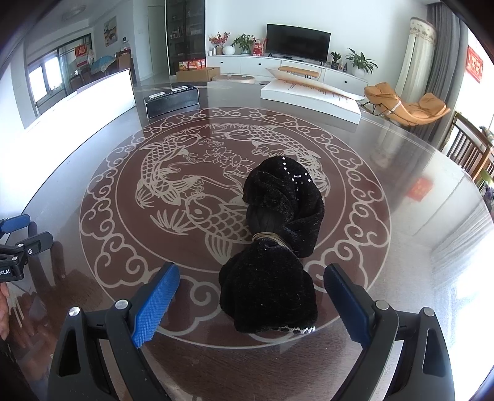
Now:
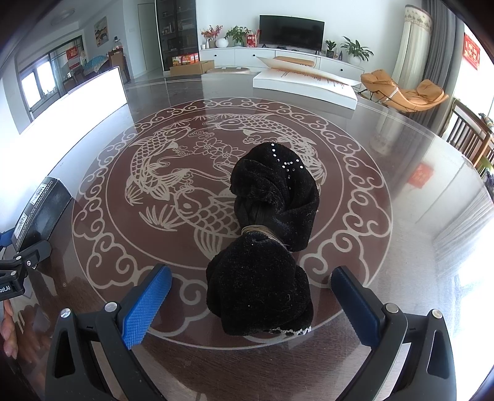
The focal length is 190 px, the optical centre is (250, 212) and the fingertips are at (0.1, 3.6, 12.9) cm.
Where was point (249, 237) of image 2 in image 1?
[263, 242]
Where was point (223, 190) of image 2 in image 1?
[233, 198]
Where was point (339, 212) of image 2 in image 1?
[341, 223]
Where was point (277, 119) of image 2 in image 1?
[284, 131]
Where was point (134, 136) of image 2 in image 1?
[143, 140]
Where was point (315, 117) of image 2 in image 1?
[320, 131]
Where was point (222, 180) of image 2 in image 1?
[232, 189]
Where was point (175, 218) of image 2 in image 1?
[186, 222]
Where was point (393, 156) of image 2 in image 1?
[393, 169]
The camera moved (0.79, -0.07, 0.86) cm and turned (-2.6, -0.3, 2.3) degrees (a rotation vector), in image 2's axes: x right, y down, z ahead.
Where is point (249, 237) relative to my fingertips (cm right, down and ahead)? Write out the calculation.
Match in image 1: (263, 242)
Lens distortion: small
With the camera's turn undone = (263, 242) rotated by (2.6, 0.3, -2.3) degrees = (265, 233)
Disparity in x = 265 - 249 = 16 px
Pixels from centre = 265 - 250 = 15 px
Depth = (focal length * move right - pixels from centre * move ahead) / disparity = (190 * 0.79 - 15 * 0.86) / 16 = (150.1 - 12.9) / 16 = 137.2 / 16 = 8.6 cm
Right of the camera = (x - centre x) * depth / focal length = (249 - 250) * 8.6 / 190 = 0.0 cm
Down from the camera = (y - centre y) * depth / focal length = (237 - 212) * 8.6 / 190 = 1.1 cm
Offset = (right, down, depth) - fingertips = (0.0, 1.1, 8.6) - (0.1, 3.6, 12.9) = (-0.1, -2.5, -4.3) cm
Would closing now pinch that exact spot? no
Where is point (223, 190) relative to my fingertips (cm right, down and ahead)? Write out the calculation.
Match in image 1: (233, 198)
Lens distortion: small
With the camera's turn undone = (233, 198) rotated by (2.6, 0.3, -2.3) degrees = (233, 190)
Disparity in x = 233 - 223 = 10 px
Pixels from centre = 233 - 250 = -17 px
Depth = (focal length * move right - pixels from centre * move ahead) / disparity = (190 * 0.79 - (-17) * 0.86) / 10 = (150.1 - (-14.62)) / 10 = 164.72 / 10 = 16.5 cm
Right of the camera = (x - centre x) * depth / focal length = (223 - 250) * 16.5 / 190 = -2.3 cm
Down from the camera = (y - centre y) * depth / focal length = (190 - 212) * 16.5 / 190 = -1.9 cm
Offset = (right, down, depth) - fingertips = (-2.3, -1.9, 16.5) - (0.1, 3.6, 12.9) = (-2.4, -5.5, 3.6) cm
Would closing now pinch that exact spot? no
